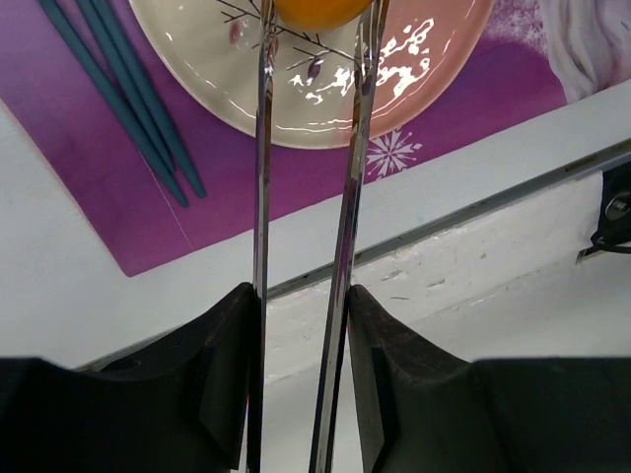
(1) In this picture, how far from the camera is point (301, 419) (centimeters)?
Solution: 40.7 centimeters
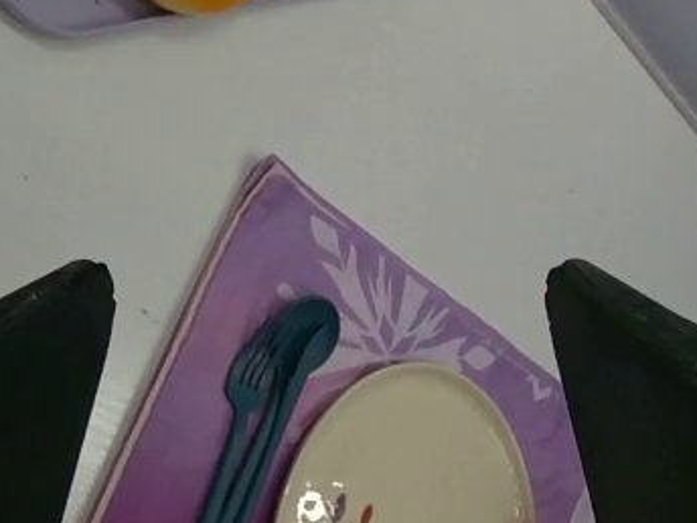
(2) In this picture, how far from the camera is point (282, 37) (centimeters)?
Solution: 45.2 centimeters
